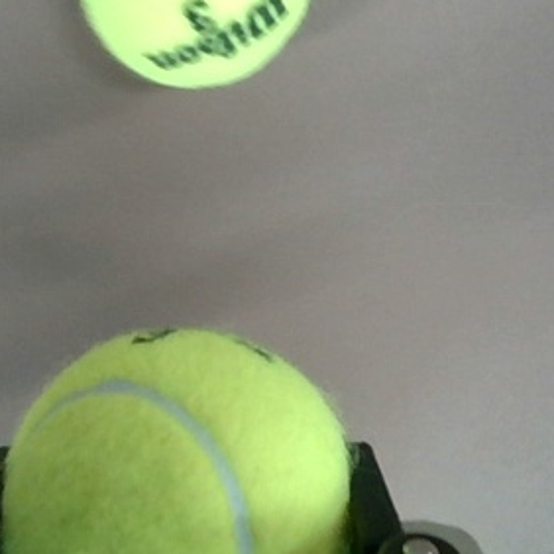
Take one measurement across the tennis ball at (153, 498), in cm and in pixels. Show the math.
True span ≈ 5.7 cm
Endpoints: (2, 498), (348, 498)
Span in the image = 348 − 2 = 346 px
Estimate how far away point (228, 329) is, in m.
0.310
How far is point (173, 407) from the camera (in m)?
0.119
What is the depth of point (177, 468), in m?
0.113
